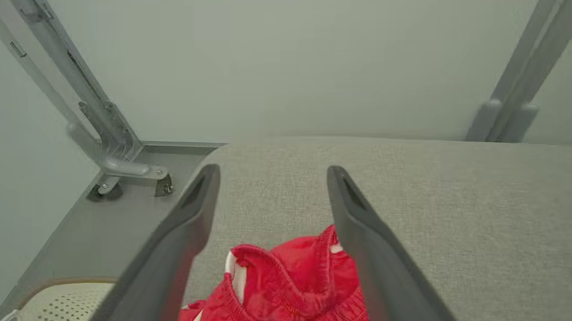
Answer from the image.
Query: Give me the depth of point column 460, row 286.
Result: roughly 0.244m
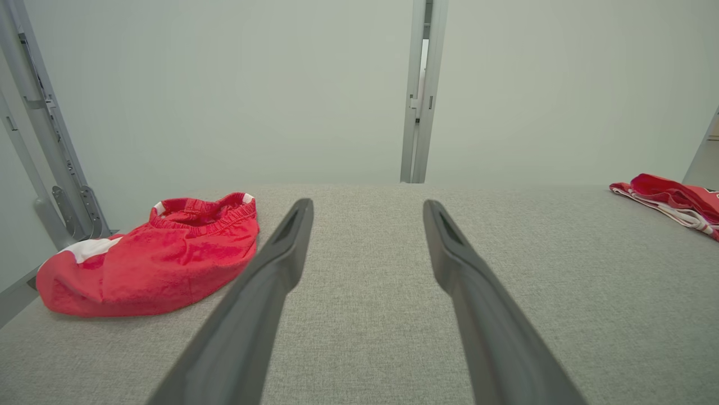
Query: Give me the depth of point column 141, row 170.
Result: roughly 0.830m
